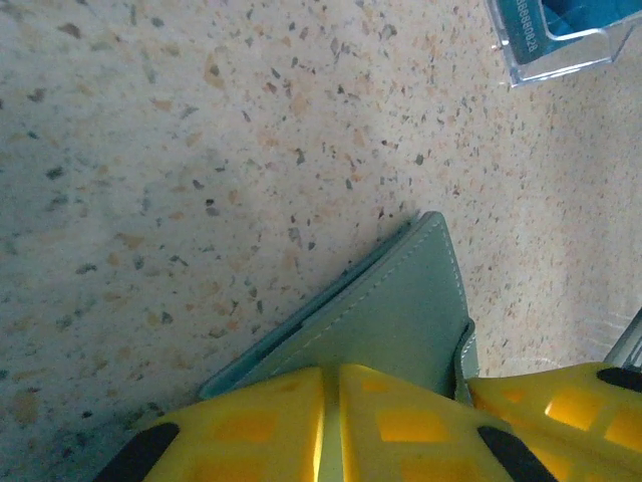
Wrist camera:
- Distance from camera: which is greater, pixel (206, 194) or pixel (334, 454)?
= pixel (334, 454)
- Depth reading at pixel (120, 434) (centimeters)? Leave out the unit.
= 7.2
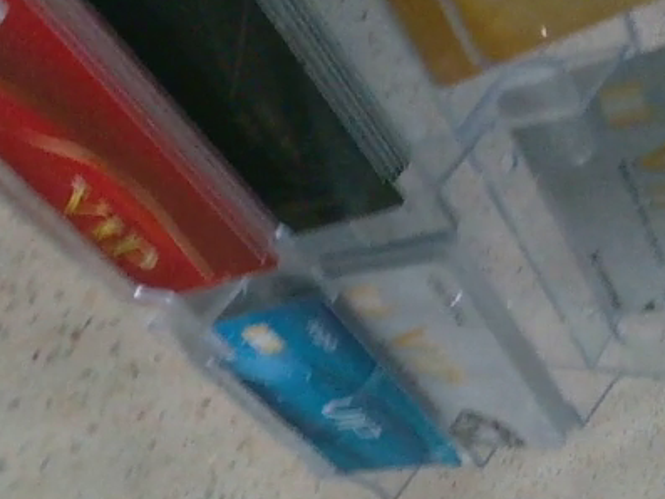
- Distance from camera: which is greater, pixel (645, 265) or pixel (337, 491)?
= pixel (337, 491)
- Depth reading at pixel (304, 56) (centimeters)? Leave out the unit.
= 11.8
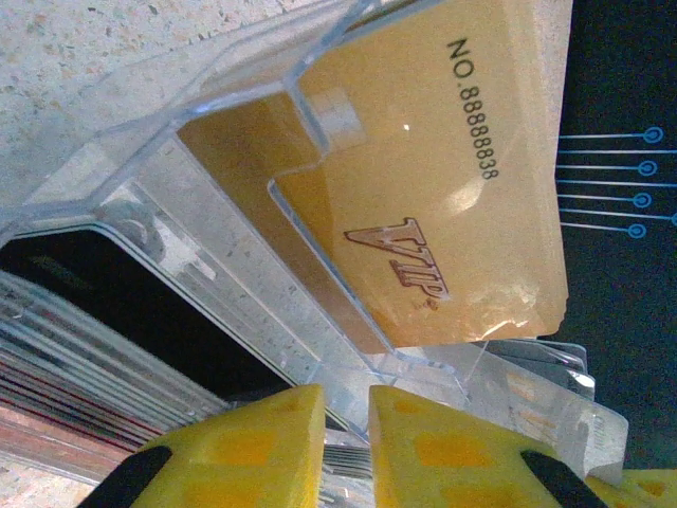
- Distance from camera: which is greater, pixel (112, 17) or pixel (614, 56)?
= pixel (614, 56)
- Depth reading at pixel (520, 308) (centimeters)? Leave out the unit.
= 9.4
